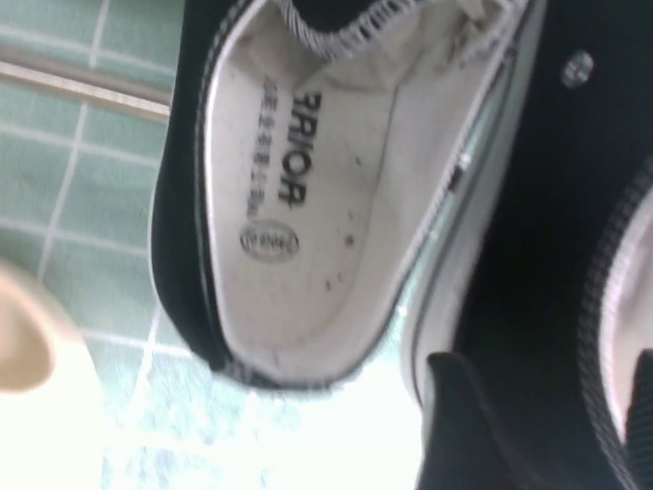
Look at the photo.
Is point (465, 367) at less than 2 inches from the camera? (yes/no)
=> No
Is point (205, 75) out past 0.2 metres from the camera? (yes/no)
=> No
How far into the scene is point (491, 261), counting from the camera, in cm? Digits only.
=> 16.3
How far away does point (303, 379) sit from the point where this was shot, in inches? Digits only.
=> 4.7
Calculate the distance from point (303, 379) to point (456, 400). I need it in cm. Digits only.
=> 3.5
